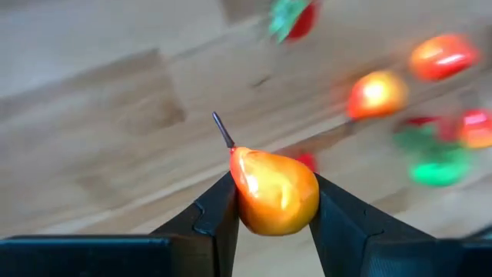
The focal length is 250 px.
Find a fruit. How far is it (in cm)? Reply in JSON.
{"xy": [277, 185], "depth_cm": 7.8}
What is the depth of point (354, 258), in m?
0.062
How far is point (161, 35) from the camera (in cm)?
12.8
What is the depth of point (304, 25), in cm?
13.2
